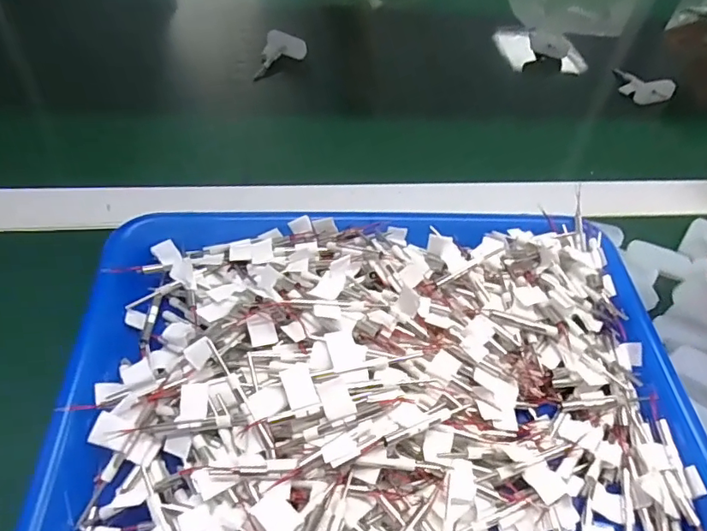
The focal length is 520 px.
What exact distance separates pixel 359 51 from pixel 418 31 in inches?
4.93

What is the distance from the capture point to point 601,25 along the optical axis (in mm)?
753

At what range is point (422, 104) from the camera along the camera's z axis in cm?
107.3

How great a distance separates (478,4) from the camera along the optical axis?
92.1 cm

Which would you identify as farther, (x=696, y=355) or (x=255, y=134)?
(x=255, y=134)

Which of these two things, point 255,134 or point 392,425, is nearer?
point 392,425

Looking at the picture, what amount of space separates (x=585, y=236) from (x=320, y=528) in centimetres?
25.5

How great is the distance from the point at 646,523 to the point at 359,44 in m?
0.97

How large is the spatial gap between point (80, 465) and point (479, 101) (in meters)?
0.95

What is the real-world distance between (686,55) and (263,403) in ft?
3.96

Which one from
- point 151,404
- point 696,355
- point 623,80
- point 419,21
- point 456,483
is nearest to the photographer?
point 456,483

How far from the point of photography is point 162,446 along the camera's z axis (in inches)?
10.21

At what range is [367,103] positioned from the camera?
3.632ft

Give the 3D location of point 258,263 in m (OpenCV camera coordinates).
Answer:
(-0.059, -0.001, 0.327)

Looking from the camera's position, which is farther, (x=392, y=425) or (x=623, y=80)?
(x=623, y=80)

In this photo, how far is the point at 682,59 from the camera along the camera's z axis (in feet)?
3.54

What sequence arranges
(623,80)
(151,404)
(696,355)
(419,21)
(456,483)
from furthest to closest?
(419,21) → (623,80) → (696,355) → (151,404) → (456,483)

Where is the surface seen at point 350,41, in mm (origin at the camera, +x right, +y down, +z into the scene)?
(-6, -443, 1030)

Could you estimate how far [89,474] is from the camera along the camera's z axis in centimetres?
26.0

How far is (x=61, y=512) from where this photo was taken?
24.2 cm

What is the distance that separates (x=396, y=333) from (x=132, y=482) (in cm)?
15.2

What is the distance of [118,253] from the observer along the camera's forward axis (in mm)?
318

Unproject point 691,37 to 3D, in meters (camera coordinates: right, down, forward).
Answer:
(0.690, -0.466, 1.062)
